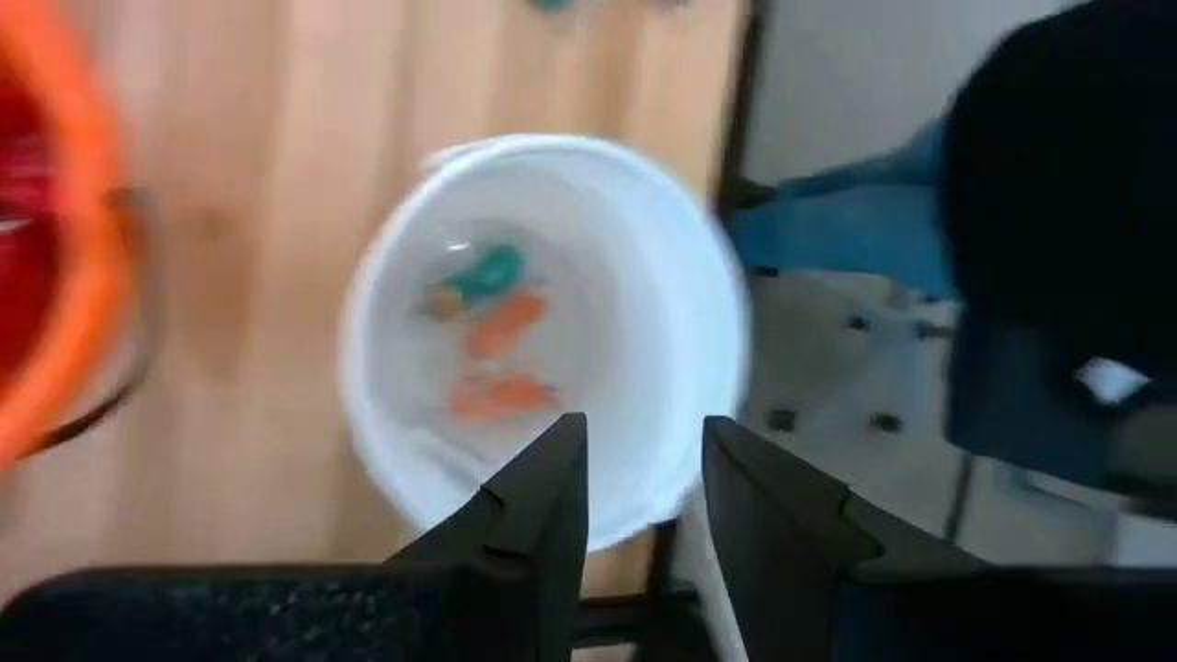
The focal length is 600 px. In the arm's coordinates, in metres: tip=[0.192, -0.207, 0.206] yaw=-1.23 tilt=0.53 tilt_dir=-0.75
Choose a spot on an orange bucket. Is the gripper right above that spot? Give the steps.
Orange bucket: pixel (43, 65)
Spot straight below the gripper: (424, 334)
Error right in the picture: about -0.102 m
Error up in the picture: about 0.075 m
Picture right, in the arm's axes = (cos(yaw), sin(yaw)) = (cos(-1.23), sin(-1.23)) = (0.334, -0.942)
Picture up, in the arm's axes = (-sin(yaw), cos(yaw)) = (0.942, 0.334)
Move = error right * picture right + error up * picture up = -0.102 * (0.334, -0.942) + 0.075 * (0.942, 0.334) = (0.037, 0.121) m
Goal = tip + move = (0.192, -0.207) + (0.037, 0.121) = (0.229, -0.086) m
Distance to move = sqrt(0.037^2 + 0.121^2) = 0.127 m
Lined up (within 0.02 m)? 0.127 >= 0.02, so no
